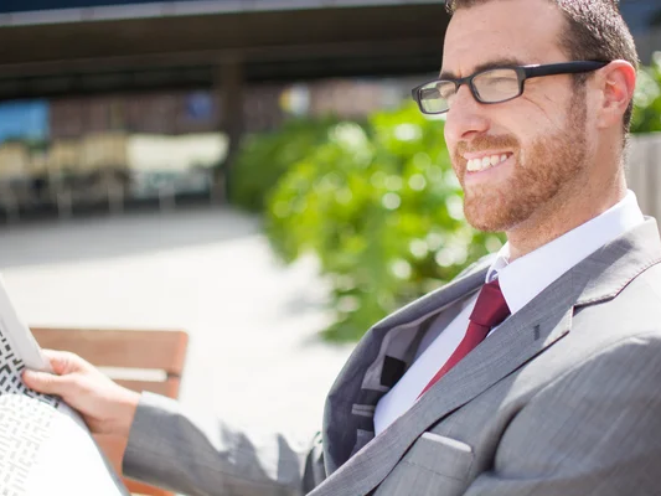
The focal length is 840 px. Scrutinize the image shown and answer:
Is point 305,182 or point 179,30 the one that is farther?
point 179,30

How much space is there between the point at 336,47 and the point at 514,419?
1633 cm

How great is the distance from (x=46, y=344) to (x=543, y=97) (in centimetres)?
137

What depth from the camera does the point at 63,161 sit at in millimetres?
17172

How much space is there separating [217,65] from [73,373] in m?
16.2

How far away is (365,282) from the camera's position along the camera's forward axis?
204 inches

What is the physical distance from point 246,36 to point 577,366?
1477 centimetres

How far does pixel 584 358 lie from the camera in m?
1.07

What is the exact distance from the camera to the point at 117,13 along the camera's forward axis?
12.9m

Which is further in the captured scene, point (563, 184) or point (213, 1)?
point (213, 1)

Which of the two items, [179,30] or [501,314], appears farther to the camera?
[179,30]

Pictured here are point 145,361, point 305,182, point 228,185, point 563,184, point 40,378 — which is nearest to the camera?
point 563,184

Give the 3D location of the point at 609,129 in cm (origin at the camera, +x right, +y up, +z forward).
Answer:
(44, 19, 132)

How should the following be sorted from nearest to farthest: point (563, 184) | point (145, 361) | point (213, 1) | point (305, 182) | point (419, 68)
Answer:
point (563, 184), point (145, 361), point (305, 182), point (213, 1), point (419, 68)

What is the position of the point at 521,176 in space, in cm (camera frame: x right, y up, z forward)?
(30, 11, 129)

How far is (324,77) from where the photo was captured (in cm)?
1891

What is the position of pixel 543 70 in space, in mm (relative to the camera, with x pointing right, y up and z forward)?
(327, 273, 1280)

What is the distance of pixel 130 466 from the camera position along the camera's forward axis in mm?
1702

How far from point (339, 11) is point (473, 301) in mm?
12958

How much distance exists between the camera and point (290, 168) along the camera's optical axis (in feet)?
36.8

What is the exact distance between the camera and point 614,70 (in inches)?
51.6

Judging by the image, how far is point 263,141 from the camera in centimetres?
1392

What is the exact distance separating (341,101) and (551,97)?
18422mm
